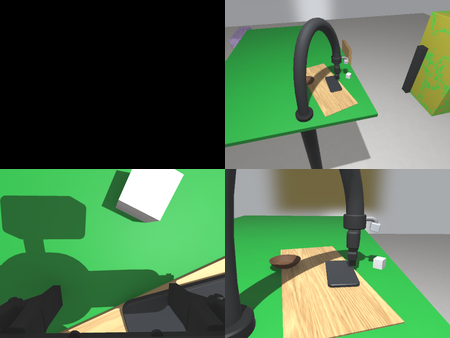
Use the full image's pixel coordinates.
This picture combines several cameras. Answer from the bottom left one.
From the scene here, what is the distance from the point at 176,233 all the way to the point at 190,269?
0.122ft

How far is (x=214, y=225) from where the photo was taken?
0.104 meters

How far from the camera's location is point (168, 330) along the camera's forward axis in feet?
0.367

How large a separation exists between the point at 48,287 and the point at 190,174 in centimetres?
15.5

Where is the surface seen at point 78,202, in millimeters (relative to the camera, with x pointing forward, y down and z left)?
(96, -41, 27)

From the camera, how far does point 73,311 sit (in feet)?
0.382

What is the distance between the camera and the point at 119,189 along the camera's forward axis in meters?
0.095

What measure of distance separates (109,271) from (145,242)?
0.135 ft

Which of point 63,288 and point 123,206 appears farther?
point 63,288

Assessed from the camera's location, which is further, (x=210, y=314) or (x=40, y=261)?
(x=40, y=261)

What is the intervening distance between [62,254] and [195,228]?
0.118 meters

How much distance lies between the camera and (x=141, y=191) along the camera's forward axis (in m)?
0.070

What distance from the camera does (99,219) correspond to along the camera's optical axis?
0.099 metres

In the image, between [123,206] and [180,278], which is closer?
[123,206]

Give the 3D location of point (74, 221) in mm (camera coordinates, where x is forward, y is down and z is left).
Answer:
(99, -27, 31)

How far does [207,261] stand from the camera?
4.36 inches

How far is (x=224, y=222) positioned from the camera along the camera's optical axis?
0.341 ft
